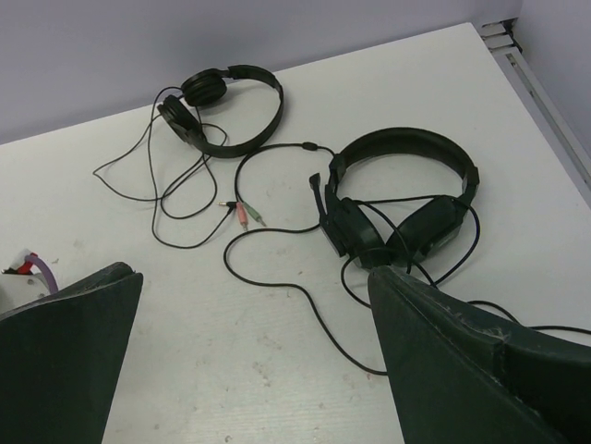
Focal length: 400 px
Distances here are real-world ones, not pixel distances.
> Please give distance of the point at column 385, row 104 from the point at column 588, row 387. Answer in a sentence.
The point at column 588, row 387 lies at a distance from the point at column 385, row 104 of about 554 millimeters.
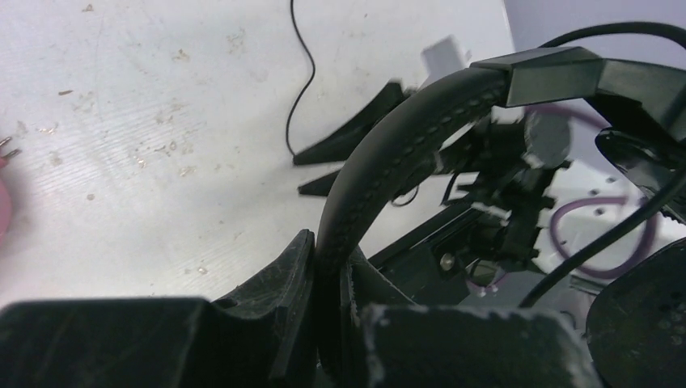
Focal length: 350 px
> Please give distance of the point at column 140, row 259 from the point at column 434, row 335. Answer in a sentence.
The point at column 434, row 335 lies at a distance from the point at column 140, row 259 of about 439 millimeters.
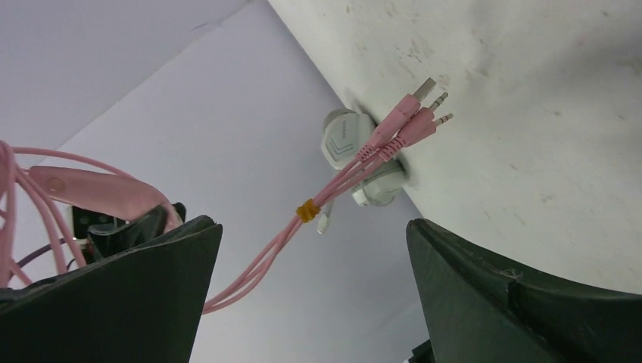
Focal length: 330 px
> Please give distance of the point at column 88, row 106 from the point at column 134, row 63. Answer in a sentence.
The point at column 134, row 63 lies at a distance from the point at column 88, row 106 of about 161 millimeters.
